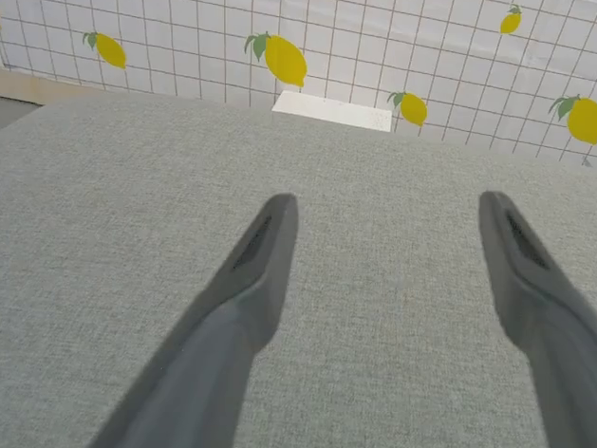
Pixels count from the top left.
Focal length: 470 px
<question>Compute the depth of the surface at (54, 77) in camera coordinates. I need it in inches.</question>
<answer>Somewhere near 37.1 inches.</answer>
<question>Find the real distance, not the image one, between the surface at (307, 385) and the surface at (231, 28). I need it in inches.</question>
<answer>Roughly 28.9 inches in a straight line.</answer>
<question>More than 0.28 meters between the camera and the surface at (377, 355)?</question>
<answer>No</answer>
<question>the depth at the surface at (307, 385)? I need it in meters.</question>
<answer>Roughly 0.204 meters.</answer>
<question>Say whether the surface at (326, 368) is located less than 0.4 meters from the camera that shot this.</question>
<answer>Yes</answer>
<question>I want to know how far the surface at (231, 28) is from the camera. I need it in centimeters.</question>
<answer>It's about 80.6 centimeters away.</answer>
